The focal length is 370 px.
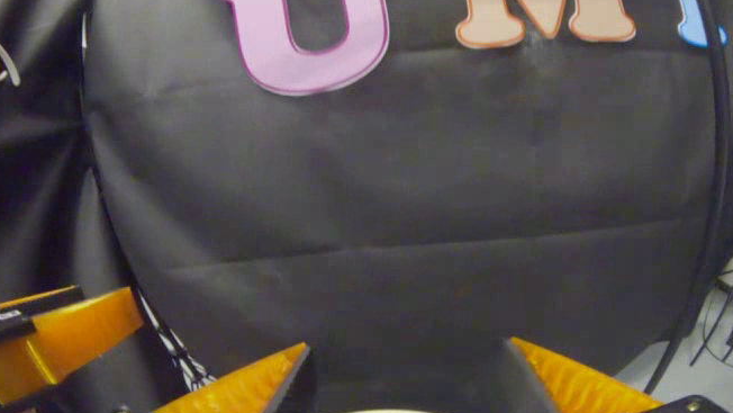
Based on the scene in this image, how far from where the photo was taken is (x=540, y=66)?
18.64 inches

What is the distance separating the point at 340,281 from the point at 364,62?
41.4 centimetres

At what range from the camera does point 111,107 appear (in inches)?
20.71

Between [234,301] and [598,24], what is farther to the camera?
[234,301]

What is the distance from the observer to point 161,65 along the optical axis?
526mm

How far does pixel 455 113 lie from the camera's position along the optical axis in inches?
20.25

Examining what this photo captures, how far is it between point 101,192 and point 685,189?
1.138 meters

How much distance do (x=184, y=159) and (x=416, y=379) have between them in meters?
0.674

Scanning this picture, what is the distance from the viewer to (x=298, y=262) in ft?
2.017

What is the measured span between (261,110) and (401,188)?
265mm

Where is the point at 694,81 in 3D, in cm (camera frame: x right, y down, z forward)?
(61.6, -27.3, 42.9)

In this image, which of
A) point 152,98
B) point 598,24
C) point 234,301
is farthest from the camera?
point 234,301

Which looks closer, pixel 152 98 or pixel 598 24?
pixel 598 24

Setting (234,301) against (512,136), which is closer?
(512,136)

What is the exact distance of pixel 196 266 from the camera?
24.68 inches

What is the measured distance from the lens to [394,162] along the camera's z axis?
21.57 inches

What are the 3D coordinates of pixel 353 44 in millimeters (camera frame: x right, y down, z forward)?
(-24, -274, 488)

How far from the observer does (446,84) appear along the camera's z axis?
0.501 metres

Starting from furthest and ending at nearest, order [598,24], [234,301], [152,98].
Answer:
1. [234,301]
2. [152,98]
3. [598,24]

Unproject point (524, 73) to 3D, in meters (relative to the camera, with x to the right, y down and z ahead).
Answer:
(0.240, -0.234, 0.481)

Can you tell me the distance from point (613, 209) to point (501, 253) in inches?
8.94

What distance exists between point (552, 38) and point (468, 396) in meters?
0.841

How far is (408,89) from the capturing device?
0.509m
